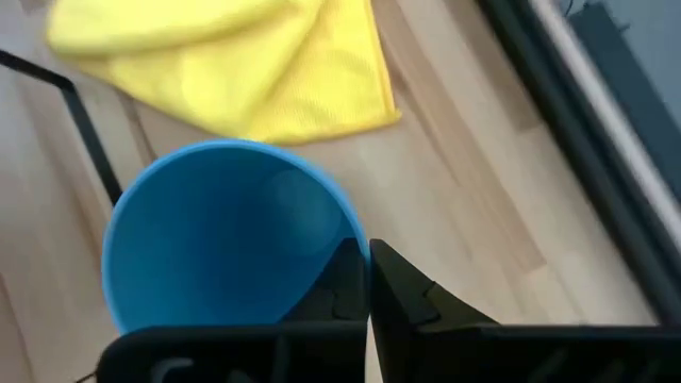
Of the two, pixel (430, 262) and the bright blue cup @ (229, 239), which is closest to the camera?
the bright blue cup @ (229, 239)
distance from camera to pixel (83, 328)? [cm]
24.5 cm
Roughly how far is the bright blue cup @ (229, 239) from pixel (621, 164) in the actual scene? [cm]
21.6 cm
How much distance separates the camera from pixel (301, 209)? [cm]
17.2 cm
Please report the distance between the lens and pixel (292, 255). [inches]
6.9 in
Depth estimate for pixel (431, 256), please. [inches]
8.6 in
